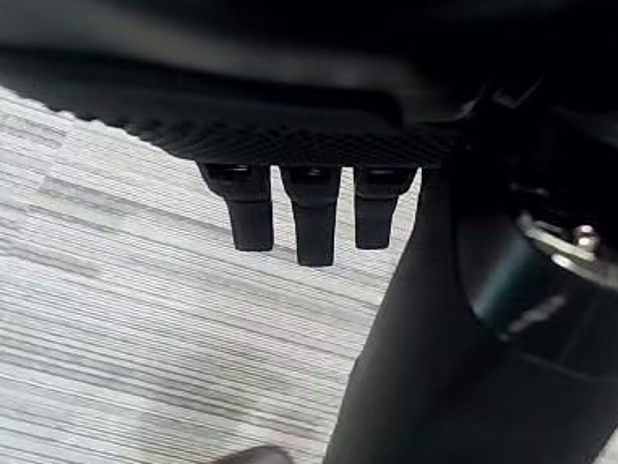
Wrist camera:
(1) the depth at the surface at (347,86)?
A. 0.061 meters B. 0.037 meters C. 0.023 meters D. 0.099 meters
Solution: A
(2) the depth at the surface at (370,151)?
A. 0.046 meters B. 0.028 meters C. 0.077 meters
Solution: C
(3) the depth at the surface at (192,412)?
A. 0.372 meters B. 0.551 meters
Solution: B
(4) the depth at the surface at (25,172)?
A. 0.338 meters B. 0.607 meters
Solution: B
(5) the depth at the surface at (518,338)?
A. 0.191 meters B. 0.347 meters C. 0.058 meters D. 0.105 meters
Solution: C
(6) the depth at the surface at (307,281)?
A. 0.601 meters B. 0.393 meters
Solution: A
